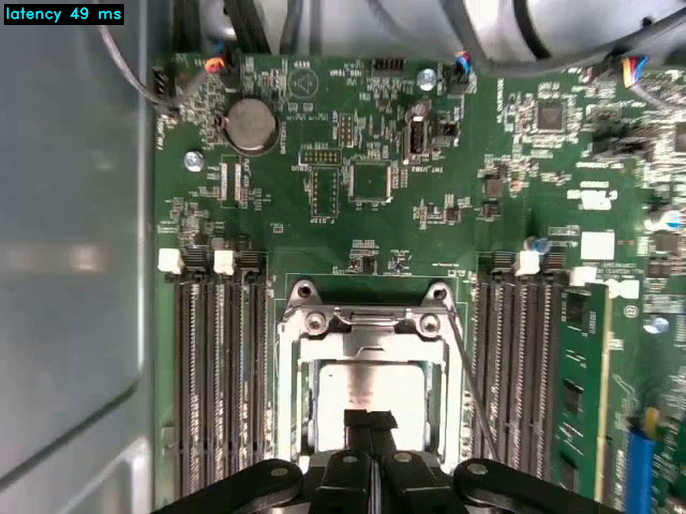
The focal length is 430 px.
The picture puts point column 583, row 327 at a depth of 6.1 in.
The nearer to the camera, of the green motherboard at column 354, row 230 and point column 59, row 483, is point column 59, row 483.
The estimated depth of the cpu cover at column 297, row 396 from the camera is 6.9 in.
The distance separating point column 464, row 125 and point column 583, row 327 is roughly 3.6 in.
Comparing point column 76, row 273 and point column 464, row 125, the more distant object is point column 464, row 125.
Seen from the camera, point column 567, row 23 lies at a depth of 7.3 in.
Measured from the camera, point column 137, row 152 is 6.5 in away.
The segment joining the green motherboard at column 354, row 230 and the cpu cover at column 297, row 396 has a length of 2.9 in.
